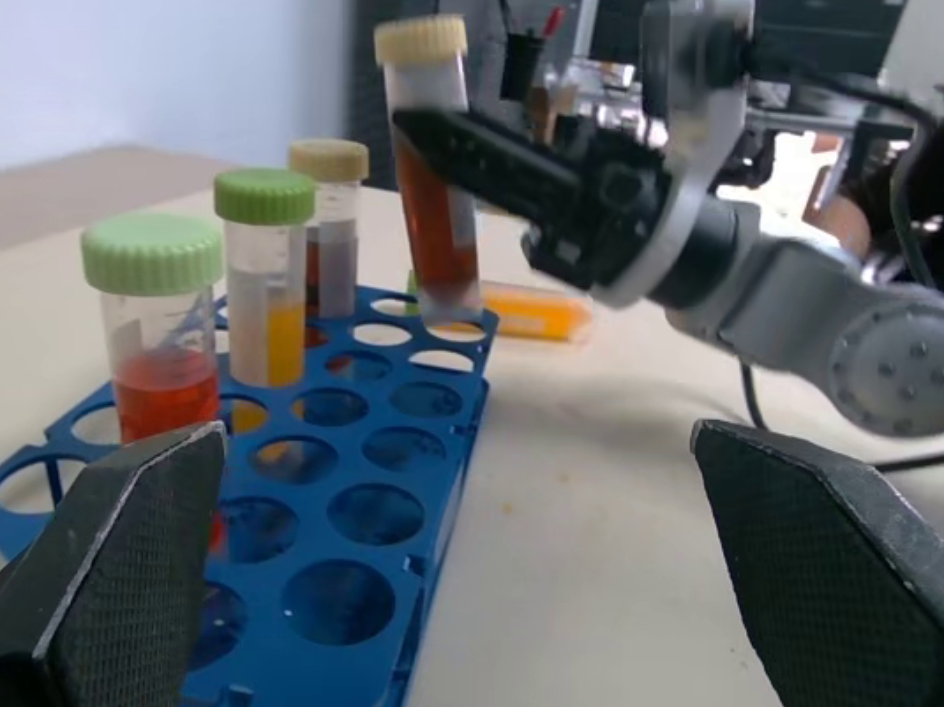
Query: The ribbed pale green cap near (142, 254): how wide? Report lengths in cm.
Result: Around 3.3cm.
